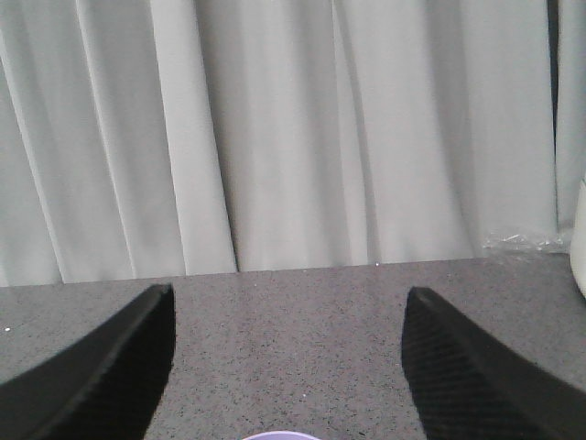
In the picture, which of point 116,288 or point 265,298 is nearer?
point 265,298

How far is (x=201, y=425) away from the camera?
0.491m

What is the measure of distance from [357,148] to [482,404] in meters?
0.691

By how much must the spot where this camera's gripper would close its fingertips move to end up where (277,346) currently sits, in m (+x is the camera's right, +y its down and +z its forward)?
(-0.018, 0.156, 0.485)

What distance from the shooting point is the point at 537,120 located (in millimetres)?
710

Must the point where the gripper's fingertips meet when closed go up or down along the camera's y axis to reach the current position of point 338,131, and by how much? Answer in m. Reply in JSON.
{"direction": "up", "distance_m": 0.152}

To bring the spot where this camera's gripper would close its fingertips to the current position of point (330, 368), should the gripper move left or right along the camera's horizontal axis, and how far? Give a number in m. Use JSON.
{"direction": "right", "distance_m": 0.049}

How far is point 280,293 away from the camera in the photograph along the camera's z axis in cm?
73.1

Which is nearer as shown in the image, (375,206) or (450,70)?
(450,70)

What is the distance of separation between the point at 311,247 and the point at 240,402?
335 mm

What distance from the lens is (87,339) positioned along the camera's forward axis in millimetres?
87

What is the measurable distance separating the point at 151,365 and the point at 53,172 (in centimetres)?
76.5

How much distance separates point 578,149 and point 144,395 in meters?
0.776

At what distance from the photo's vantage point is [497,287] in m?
0.689

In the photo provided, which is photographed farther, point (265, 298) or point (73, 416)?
point (265, 298)

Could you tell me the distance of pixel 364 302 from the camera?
0.685 m

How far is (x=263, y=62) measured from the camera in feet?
2.339

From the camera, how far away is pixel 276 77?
2.337 feet

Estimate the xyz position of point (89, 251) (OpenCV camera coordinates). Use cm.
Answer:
(-36.2, 8.2, 82.3)

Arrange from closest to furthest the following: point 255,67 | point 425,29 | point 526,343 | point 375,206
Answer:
point 526,343, point 425,29, point 255,67, point 375,206

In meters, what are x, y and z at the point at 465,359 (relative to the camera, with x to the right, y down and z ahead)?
(0.032, 0.029, 0.085)

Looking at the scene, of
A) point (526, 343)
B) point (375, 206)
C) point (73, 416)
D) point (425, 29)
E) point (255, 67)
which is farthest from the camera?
point (375, 206)

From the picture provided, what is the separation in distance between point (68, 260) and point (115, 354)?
83.1 cm

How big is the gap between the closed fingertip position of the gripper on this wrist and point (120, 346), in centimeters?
4.8

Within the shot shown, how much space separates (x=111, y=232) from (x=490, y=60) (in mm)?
692

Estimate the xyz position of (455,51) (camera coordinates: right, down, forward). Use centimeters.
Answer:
(25.3, -23.7, 70.2)

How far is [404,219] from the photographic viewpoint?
2.561 feet
